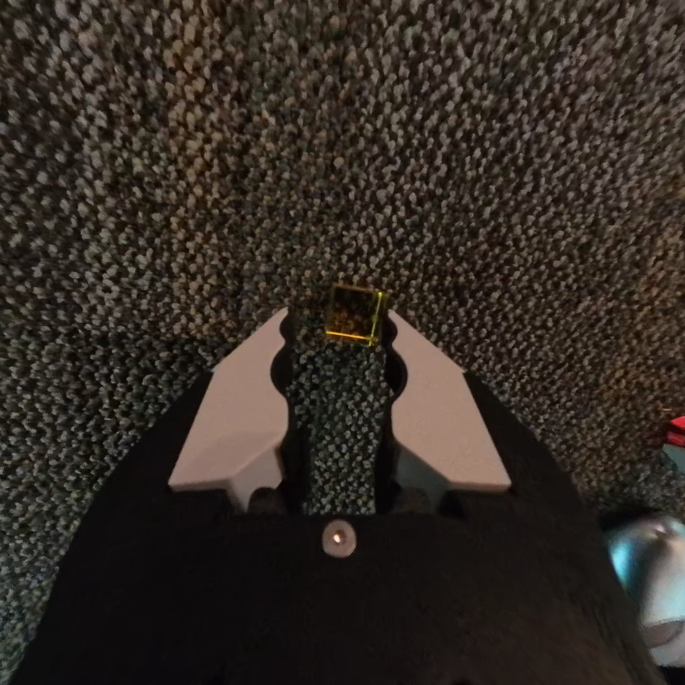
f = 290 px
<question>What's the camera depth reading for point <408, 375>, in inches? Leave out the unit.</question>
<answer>3.7</answer>
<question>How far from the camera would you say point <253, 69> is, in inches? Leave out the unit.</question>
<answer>4.8</answer>
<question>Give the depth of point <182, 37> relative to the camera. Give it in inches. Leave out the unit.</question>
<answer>4.6</answer>
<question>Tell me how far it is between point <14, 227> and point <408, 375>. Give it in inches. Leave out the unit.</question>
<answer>7.3</answer>
